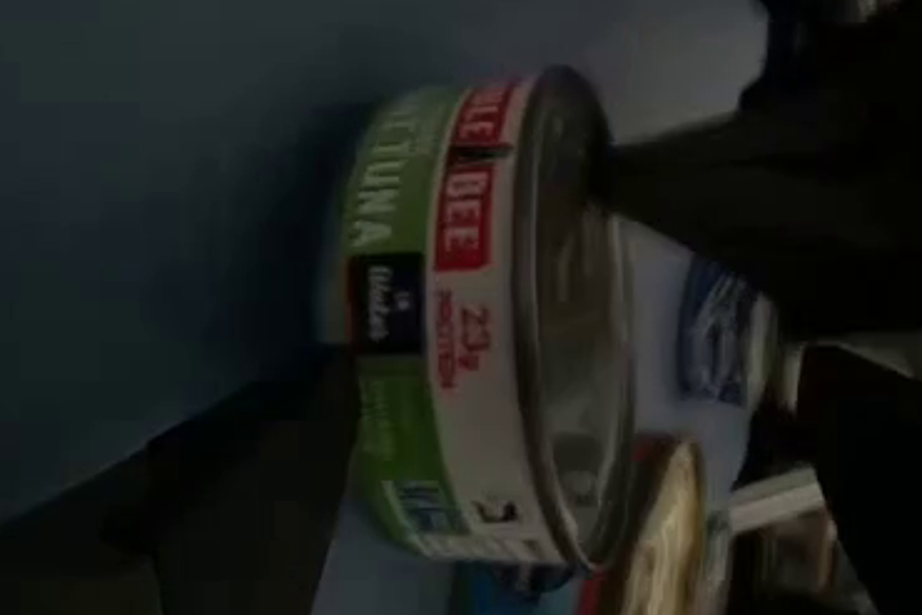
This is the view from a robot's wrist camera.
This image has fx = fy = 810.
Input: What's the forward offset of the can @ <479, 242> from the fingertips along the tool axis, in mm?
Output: 15 mm
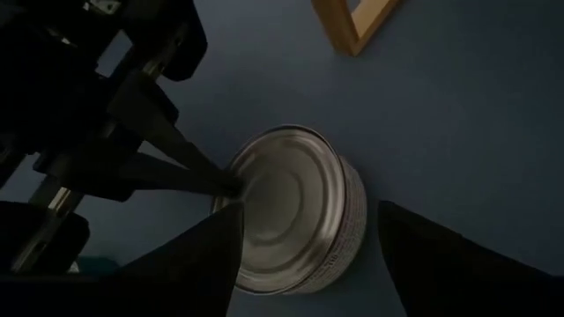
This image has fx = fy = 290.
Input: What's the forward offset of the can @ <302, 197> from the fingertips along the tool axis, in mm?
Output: 42 mm
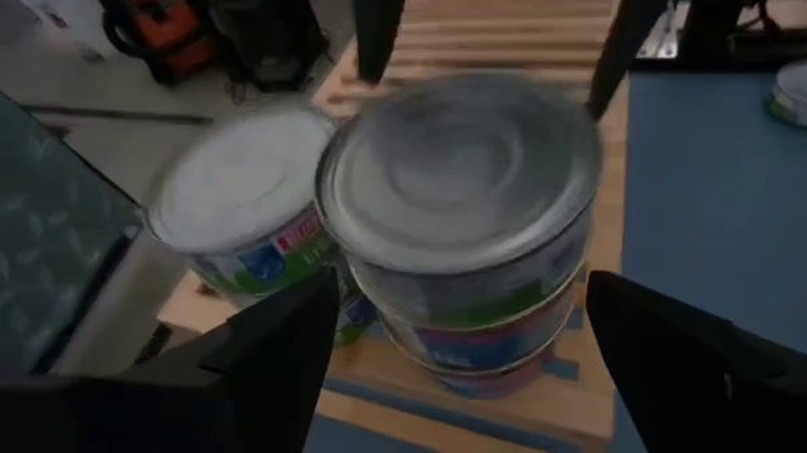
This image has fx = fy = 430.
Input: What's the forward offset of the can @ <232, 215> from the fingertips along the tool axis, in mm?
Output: 50 mm
